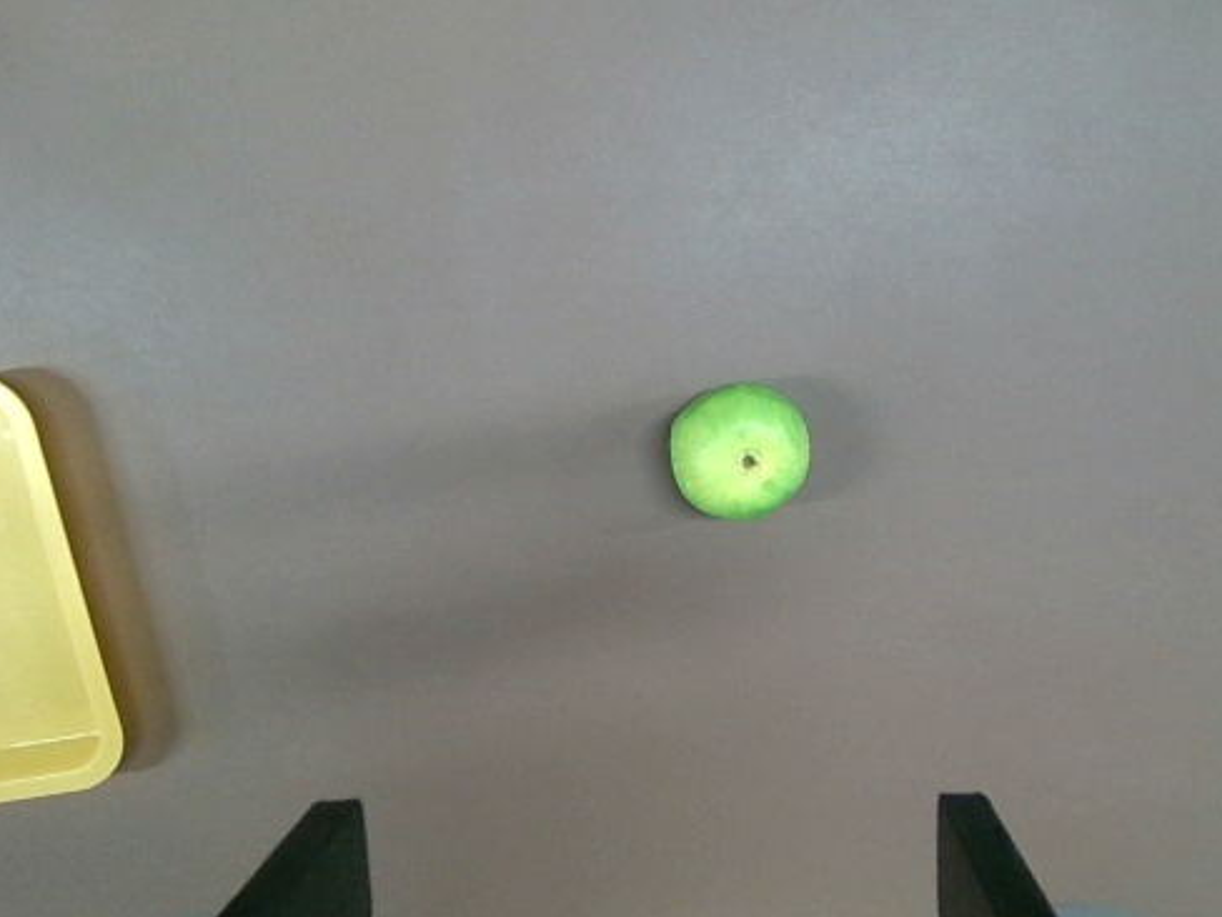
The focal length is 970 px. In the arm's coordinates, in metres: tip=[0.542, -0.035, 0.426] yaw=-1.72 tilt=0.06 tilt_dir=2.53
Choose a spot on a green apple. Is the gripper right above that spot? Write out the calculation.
Green apple: at (742, 444)
Spot straight below the gripper: (709, 457)
Gap right in the picture ≈ 0.018 m
Gap up in the picture ≈ 0.008 m
Picture right, in the arm's axes = (cos(yaw), sin(yaw)) = (cos(-1.72), sin(-1.72)) = (-0.149, -0.989)
Picture up, in the arm's axes = (-sin(yaw), cos(yaw)) = (0.989, -0.149)
Move = gap right × picture right + gap up × picture up = 0.018 × (-0.149, -0.989) + 0.008 × (0.989, -0.149) = (0.005, -0.019) m
Target = tip + move = (0.542, -0.035) + (0.005, -0.019) = (0.547, -0.054) m
Distance to move = √(0.005² + (-0.019)²) = 0.01965 m
Lined up (within 0.02 m)? 0.01965 < 0.02, so yes
